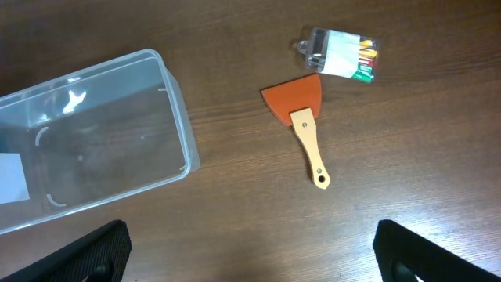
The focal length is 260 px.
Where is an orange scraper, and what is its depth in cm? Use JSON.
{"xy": [293, 98], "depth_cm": 41.9}
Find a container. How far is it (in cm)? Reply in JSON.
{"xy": [96, 131], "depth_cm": 44.8}
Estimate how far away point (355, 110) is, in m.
0.418
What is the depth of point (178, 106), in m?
0.341
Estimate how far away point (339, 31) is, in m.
0.404
